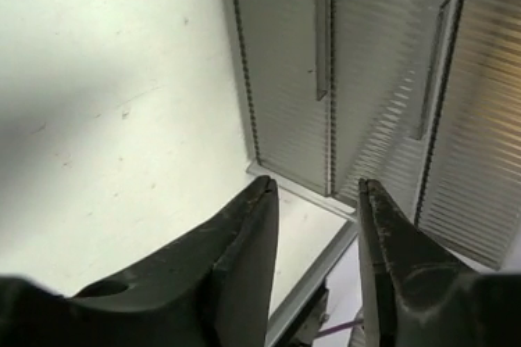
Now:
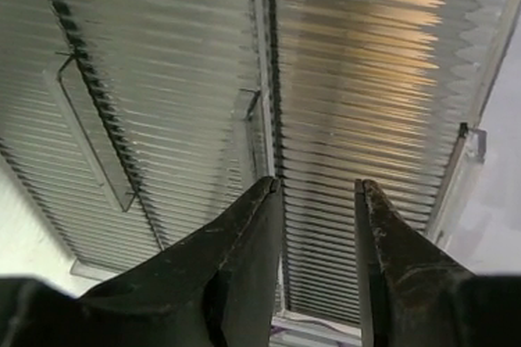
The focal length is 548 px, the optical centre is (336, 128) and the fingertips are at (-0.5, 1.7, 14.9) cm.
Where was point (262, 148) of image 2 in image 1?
[440, 46]
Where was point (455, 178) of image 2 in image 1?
out of view
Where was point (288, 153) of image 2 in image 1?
[455, 65]
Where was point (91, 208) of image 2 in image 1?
[287, 100]
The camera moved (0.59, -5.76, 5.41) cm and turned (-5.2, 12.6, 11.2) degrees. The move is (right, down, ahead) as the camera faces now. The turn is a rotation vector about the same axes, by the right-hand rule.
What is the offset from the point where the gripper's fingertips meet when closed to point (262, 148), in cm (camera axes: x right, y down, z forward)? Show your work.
In image 1: (440, 46)
Lens distortion: small
With the camera's turn undone = (440, 46) rotated by (5.2, -12.6, -11.2) degrees = (297, -11)
Shift in y = -11 - 148 = -159 px
Pixels from centre = -11 - 128 = -139 px
Depth = (focal length × move down - pixels from centre × move ahead) / shift = (548 × (-5.76) - (-139) × 5.41) / (-159) = (-3156.48 - (-751.99)) / (-159) = -2404.49 / (-159) = 15.1 cm
Right of the camera = (x - centre x) × depth / focal length = (262 - 336) × 15.1 / 548 = -2.0 cm
Down from the camera = (y - centre y) × depth / focal length = (148 - 128) × 15.1 / 548 = 0.6 cm
From the fingertips = (right, down, depth) - fingertips = (-2.0, 0.6, 15.1) - (-0.5, 1.7, 14.9) = (-1.5, -1.1, 0.2) cm
Would the fingertips close on that exact spot? maybe
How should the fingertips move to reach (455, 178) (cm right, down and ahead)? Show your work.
In image 1: out of view, so can't triangulate
Depth ≈ 14.6 cm
Right of the camera = (x - centre x) × depth / focal length = (455 - 336) × 14.6 / 548 = 3.2 cm
Down from the camera = (y - centre y) × depth / focal length = (178 - 128) × 14.6 / 548 = 1.3 cm
From the fingertips = (right, down, depth) - fingertips = (3.2, 1.3, 14.6) - (-0.5, 1.7, 14.9) = (3.7, -0.4, -0.3) cm
Would the fingertips close on that exact spot? maybe
